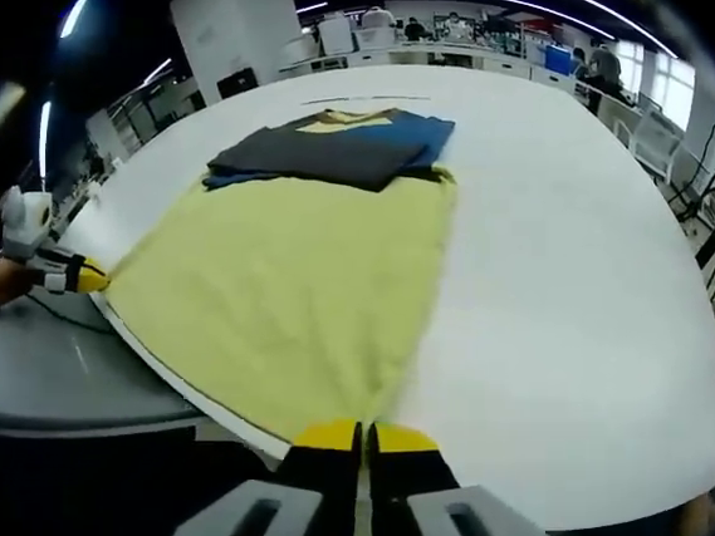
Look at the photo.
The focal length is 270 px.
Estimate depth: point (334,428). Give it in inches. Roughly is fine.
roughly 4 inches
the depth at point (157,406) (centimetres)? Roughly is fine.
roughly 12 centimetres
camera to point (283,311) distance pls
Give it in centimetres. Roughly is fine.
roughly 16 centimetres
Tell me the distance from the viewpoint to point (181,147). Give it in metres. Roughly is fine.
roughly 0.61 metres
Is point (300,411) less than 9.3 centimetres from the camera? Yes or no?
no
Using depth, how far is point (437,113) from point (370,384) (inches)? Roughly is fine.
roughly 16 inches
